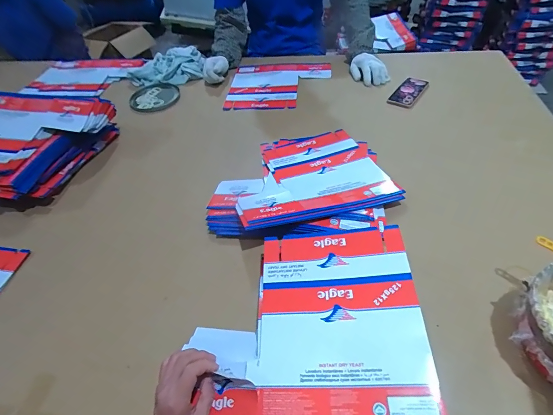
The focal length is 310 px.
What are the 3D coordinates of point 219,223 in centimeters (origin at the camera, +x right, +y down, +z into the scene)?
(-11.9, 3.3, 65.1)

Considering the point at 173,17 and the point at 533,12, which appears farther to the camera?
the point at 173,17

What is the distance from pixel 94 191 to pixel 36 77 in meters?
0.666

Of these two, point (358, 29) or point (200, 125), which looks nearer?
point (200, 125)

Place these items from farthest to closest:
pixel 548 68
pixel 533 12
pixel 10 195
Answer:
pixel 548 68
pixel 533 12
pixel 10 195

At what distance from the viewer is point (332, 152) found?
2.605ft

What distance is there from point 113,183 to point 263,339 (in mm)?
534

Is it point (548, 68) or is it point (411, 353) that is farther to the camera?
point (548, 68)

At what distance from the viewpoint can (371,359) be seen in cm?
42.7

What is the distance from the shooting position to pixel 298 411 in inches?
15.92

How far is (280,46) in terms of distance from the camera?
3.876 feet

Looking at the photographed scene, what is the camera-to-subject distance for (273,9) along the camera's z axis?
115.4cm

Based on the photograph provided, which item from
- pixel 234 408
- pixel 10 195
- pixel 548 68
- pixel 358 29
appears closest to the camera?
pixel 234 408

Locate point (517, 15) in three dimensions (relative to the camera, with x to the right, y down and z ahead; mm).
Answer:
(1367, -1092, 1759)

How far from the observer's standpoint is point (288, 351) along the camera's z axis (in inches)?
17.62

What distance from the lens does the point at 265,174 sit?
2.474 feet

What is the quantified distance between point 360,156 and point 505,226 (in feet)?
1.168

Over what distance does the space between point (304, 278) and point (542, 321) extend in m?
0.320

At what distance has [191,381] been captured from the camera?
38.0 centimetres

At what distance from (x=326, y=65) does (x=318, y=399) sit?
3.428 feet

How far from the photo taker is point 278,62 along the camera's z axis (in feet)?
3.777

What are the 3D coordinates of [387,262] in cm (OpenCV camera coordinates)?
(17.8, 8.8, 49.8)

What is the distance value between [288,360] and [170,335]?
0.814 ft
